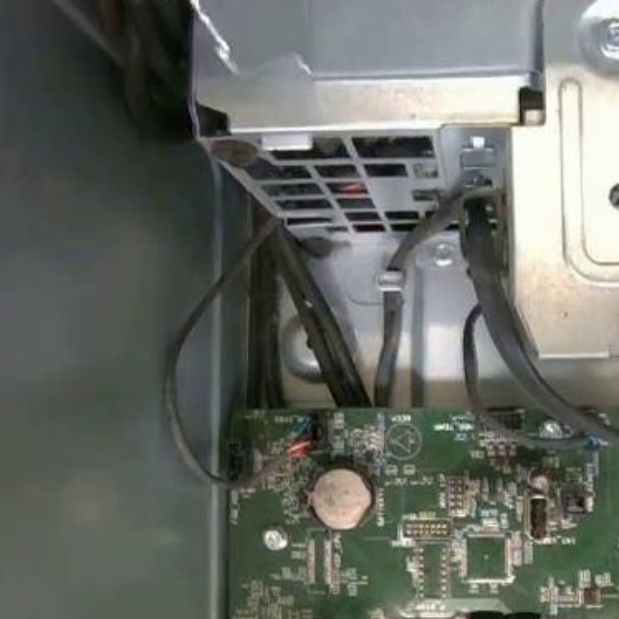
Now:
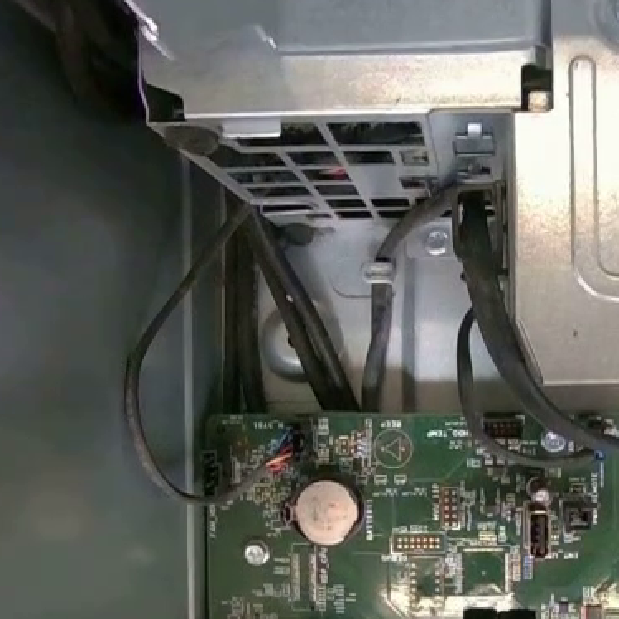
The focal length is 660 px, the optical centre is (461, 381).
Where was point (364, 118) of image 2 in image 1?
[384, 133]
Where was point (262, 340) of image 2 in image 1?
[282, 344]
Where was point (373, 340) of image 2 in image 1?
[385, 343]
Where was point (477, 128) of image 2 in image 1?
[481, 141]
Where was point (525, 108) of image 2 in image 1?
[521, 123]
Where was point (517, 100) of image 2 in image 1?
[514, 116]
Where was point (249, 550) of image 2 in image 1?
[268, 535]
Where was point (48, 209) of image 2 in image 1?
[108, 211]
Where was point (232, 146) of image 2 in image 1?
[267, 159]
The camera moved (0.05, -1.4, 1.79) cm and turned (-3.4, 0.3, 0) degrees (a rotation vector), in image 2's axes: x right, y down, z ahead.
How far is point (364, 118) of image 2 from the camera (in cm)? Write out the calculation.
Same point in image 1: (384, 133)
Lens distortion: small
With the camera's turn undone = (384, 133) rotated by (3.4, -0.3, 0) degrees = (379, 87)
Parallax in y = 87 - 118 = -31 px
Pixels from centre = 87 - 381 = -294 px
Depth = (focal length * move down - pixels from centre * move ahead) / parallax = (660 * (-1.4) - (-294) * 1.79) / (-31) = (-924 - (-526.26)) / (-31) = -397.74 / (-31) = 12.8 cm
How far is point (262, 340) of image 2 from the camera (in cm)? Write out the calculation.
Same point in image 1: (282, 344)
Lens distortion: small
With the camera's turn undone = (282, 344) rotated by (3.4, -0.3, 0) degrees = (277, 304)
Parallax in y = 304 - 340 = -36 px
Pixels from centre = 304 - 381 = -77 px
Depth = (focal length * move down - pixels from centre * move ahead) / parallax = (660 * (-1.4) - (-77) * 1.79) / (-36) = (-924 - (-137.83)) / (-36) = -786.17 / (-36) = 21.8 cm
